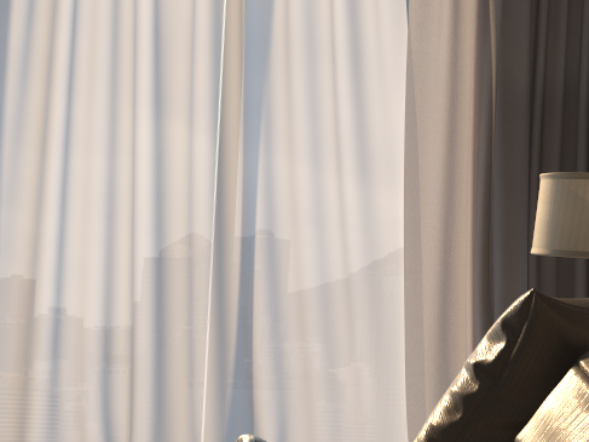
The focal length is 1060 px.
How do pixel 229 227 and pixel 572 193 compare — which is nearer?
pixel 572 193

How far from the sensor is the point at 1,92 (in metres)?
3.73

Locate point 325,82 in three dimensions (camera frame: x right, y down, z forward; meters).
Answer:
(0.11, -0.49, 3.88)

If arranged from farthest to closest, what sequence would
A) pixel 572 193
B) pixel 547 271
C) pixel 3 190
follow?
pixel 547 271
pixel 3 190
pixel 572 193

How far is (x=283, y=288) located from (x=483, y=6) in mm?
1277

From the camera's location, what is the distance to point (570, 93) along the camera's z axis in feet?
13.4

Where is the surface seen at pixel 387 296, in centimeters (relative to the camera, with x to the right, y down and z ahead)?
(34, 28, 395)

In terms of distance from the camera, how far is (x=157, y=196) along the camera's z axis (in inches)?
151

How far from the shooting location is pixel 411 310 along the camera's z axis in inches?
156

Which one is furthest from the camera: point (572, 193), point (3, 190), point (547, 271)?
point (547, 271)

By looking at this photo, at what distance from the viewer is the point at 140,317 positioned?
12.7 feet

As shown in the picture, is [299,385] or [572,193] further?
[299,385]

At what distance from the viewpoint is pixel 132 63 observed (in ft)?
12.3

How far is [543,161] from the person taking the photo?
4013 millimetres

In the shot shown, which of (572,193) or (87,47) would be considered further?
(87,47)

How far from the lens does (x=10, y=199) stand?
12.2 ft

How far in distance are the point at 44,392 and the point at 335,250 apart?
3.48 feet

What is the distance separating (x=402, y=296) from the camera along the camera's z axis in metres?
3.97

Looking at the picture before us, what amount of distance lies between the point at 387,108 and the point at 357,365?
0.95 meters

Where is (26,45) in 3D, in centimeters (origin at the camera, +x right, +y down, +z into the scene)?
(-84, -57, 372)

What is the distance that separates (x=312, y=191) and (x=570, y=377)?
98.4 inches

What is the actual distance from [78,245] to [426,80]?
132 centimetres

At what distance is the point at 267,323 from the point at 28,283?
0.79 m
